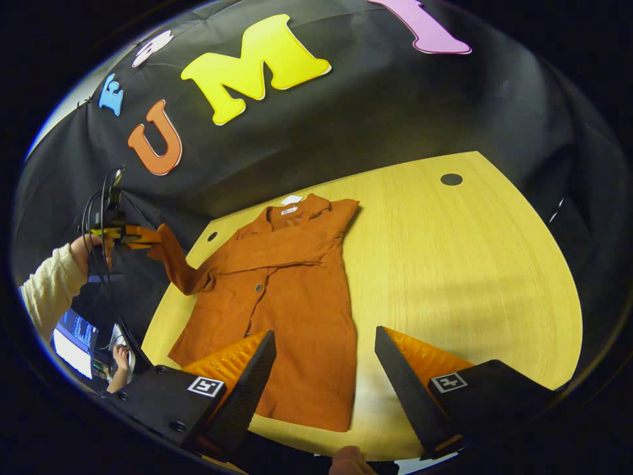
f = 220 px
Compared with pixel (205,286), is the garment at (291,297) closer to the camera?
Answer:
yes
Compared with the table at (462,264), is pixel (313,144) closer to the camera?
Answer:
no
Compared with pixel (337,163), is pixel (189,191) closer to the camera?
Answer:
no
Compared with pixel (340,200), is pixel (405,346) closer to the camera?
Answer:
yes
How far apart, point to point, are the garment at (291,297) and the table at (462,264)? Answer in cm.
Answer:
I get 30.8 cm.
